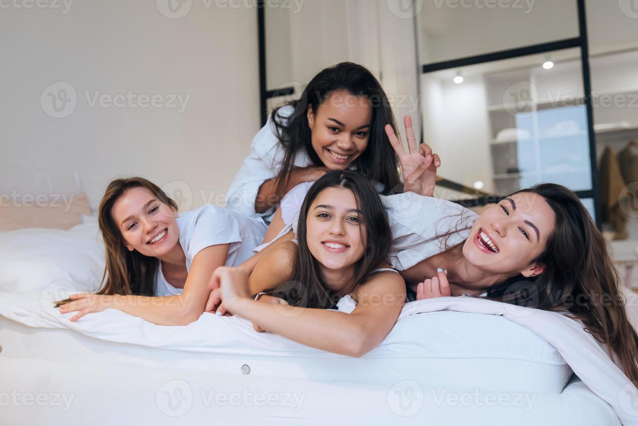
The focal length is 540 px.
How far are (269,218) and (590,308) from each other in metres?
1.14

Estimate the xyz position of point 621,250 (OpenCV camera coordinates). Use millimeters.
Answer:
(2473, 308, 4430)

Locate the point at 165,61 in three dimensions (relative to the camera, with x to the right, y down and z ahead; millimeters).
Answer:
(-852, -846, 3014)

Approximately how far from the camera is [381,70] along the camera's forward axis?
3379mm

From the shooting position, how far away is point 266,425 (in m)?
1.08

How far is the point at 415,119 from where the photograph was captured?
335 centimetres

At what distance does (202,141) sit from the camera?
3.28 meters

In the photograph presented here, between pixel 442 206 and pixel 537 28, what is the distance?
230 cm

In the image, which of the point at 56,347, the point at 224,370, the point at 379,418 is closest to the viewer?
the point at 379,418

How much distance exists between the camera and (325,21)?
3682mm

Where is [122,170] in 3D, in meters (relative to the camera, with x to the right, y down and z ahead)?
(-0.96, -0.21, 2.64)

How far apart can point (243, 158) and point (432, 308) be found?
2.64 m

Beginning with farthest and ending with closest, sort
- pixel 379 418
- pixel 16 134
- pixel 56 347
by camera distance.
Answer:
pixel 16 134
pixel 56 347
pixel 379 418

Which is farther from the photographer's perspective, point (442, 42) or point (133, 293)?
point (442, 42)

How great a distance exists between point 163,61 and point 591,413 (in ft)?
8.95

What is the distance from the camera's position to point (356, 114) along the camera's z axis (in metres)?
1.68

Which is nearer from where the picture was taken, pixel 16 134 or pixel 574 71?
pixel 16 134

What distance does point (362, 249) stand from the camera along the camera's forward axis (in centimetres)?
128

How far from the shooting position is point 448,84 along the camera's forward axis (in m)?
3.45

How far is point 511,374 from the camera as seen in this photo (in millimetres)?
1023

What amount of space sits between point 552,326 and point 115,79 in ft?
7.56

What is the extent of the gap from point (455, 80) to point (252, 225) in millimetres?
2104
